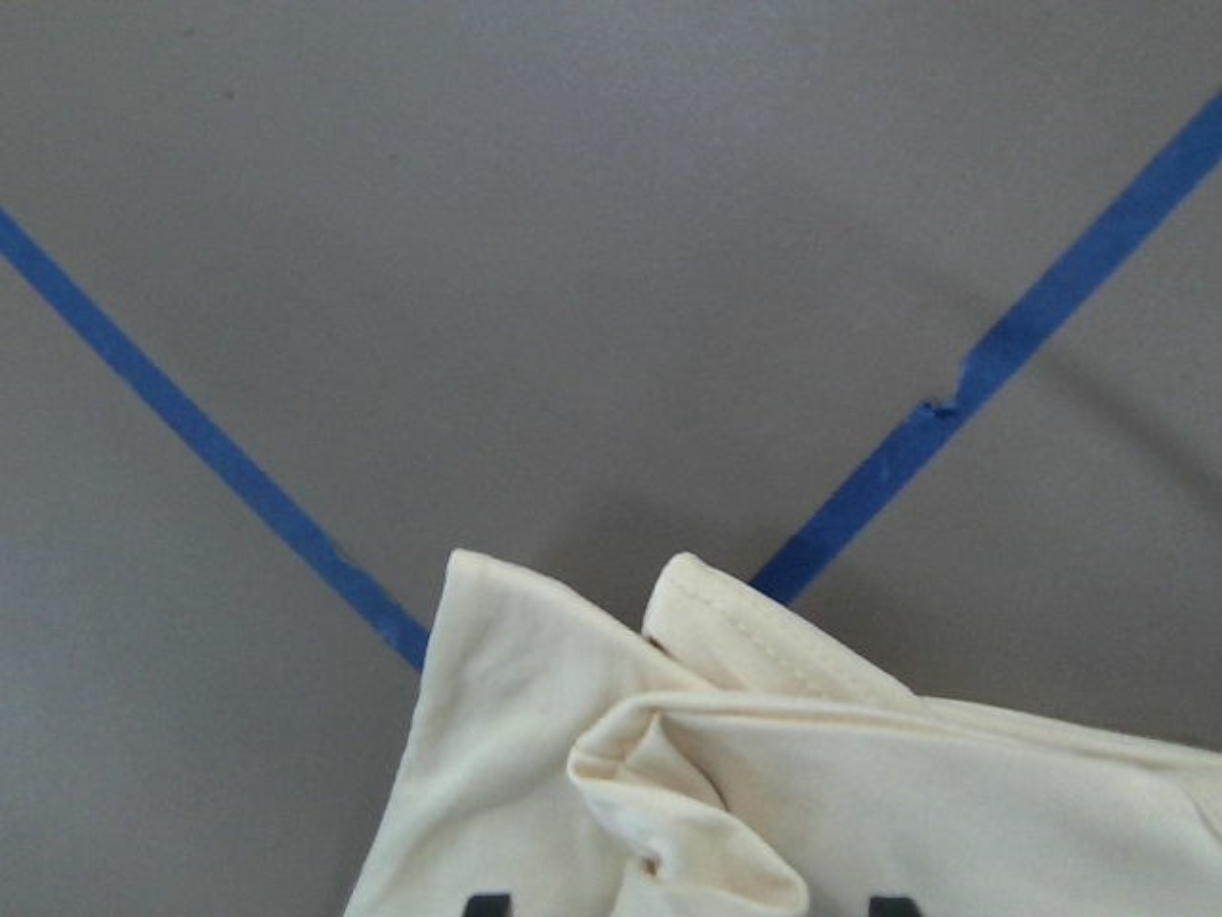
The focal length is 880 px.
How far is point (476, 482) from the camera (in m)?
0.217
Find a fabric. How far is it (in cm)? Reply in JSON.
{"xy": [711, 765], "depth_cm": 18.3}
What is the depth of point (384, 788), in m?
0.228
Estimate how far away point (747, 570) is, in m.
0.201
